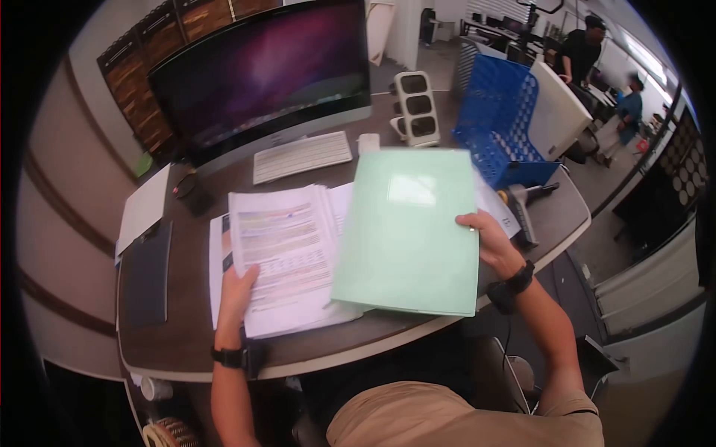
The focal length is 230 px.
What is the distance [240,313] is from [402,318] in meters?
0.31

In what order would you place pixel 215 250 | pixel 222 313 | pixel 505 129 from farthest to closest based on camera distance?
pixel 505 129 → pixel 215 250 → pixel 222 313

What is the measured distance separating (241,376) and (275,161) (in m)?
0.56

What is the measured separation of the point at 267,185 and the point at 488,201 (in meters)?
0.60

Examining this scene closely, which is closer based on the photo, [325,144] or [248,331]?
[248,331]

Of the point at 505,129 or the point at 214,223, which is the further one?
the point at 505,129

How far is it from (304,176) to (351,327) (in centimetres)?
41.9

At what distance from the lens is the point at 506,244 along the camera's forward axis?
34.2 centimetres

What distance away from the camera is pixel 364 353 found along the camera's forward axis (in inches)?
15.62

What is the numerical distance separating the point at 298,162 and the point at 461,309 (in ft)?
1.78

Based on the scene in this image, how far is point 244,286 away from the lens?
37.8 cm

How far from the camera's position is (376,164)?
1.525 ft

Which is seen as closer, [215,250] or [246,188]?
[215,250]

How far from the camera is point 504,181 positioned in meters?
0.49

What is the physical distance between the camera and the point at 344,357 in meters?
0.39

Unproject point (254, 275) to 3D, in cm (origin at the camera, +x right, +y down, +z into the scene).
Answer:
(-21.8, 8.0, 40.4)

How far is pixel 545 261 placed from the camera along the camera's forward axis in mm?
476

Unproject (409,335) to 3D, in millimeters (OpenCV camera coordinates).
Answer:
(83, 197, 408)

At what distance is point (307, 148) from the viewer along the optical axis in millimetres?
620

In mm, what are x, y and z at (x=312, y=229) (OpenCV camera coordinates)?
(-112, -11, 471)

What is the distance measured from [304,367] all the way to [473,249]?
382 mm

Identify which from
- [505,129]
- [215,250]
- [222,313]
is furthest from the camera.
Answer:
[505,129]

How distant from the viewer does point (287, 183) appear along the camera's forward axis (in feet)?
1.97
